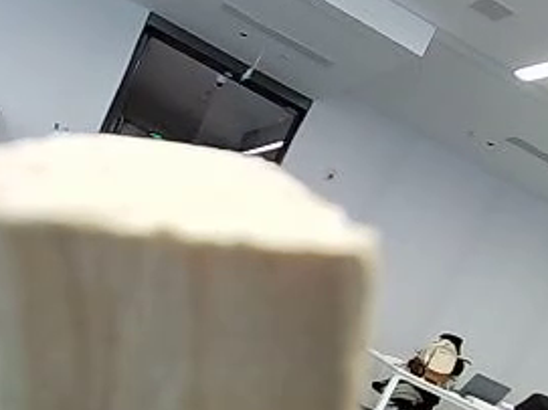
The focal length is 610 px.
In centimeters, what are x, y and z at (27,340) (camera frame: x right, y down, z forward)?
(-1.9, 1.0, 4.5)

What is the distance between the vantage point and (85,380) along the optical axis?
0.149 ft

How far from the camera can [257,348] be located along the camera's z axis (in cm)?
4.7

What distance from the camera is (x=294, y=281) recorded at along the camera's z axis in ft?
0.156

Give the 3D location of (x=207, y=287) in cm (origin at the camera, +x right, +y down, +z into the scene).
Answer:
(-0.5, 0.6, 4.7)

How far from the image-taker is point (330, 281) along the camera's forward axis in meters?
0.048

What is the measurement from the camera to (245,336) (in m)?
0.047

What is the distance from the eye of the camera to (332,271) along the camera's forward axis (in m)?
0.048

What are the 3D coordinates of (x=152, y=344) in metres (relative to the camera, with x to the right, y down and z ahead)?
(-0.009, 0.011, 0.046)

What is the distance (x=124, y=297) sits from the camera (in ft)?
0.150

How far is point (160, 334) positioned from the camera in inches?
1.82

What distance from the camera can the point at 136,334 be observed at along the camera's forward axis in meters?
0.046
